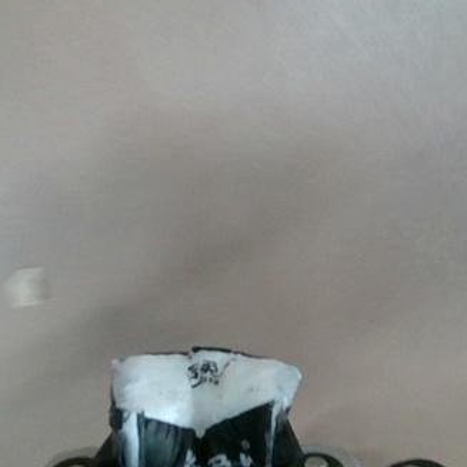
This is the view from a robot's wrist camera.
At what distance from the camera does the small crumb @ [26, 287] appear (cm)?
The camera is 26.1 cm from the small crumb @ [26, 287].
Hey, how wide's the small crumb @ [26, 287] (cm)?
I'd estimate 2.1 cm.
